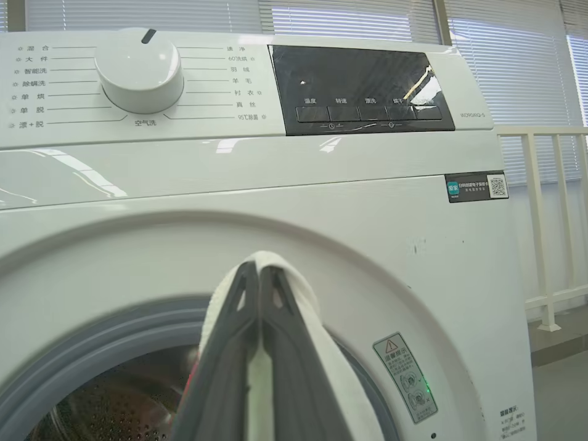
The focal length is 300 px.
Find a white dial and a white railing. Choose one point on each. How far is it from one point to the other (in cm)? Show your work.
White dial: pixel (137, 57), depth: about 18.4 cm
White railing: pixel (584, 275), depth: about 124.5 cm
Gap across the image: about 150.0 cm
Depth gap = 124.5 - 18.4 = 106.1 cm
Distance = sqrt(gap across the image^2 + depth gap^2) = sqrt(150.0^2 + 106.1^2) = 183.7 cm
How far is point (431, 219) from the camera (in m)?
0.23
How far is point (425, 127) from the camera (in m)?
0.25
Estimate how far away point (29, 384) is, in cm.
17.0
